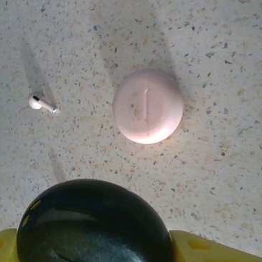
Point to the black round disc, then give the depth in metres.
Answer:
(95,243), 0.073 metres

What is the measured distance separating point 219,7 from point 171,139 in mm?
85

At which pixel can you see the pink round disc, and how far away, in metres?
(148, 105), 0.181 metres

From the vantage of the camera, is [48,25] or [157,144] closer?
[157,144]

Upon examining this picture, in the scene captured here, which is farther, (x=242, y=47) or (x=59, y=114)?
(x=59, y=114)

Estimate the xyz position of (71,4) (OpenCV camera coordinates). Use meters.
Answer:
(-0.052, -0.110, 0.244)

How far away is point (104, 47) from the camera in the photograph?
225 millimetres

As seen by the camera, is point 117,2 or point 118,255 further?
point 117,2

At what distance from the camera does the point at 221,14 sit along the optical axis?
0.179 metres

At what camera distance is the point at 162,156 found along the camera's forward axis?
0.199m

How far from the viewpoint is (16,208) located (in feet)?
0.944

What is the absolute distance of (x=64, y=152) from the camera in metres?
0.249

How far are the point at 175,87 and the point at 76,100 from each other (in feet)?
0.312

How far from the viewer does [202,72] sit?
18.4 centimetres

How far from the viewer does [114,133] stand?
22.0 cm

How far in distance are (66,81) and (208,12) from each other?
0.126m

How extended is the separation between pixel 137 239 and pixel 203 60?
5.47 inches

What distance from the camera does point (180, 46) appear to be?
0.192 m

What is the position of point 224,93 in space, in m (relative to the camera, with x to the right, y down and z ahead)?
(0.055, -0.022, 0.178)

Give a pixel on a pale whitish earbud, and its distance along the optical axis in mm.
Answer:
(42, 103), 250 mm
